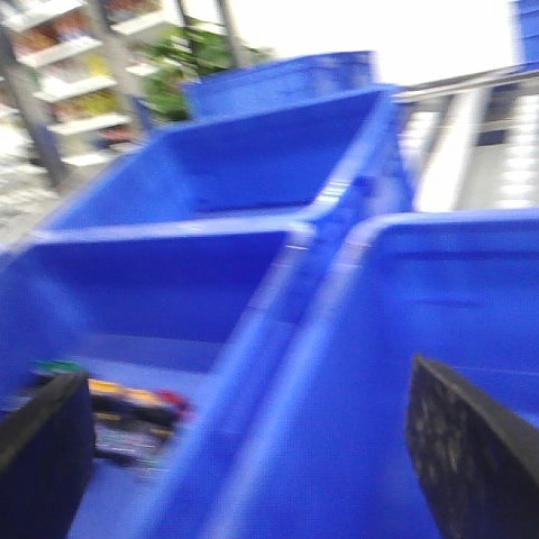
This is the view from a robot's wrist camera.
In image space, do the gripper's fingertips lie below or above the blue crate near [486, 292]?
below
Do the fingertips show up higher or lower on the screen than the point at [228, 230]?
lower
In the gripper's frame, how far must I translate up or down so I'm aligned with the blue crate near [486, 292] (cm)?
11 centimeters down
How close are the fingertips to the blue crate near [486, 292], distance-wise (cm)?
37 centimeters
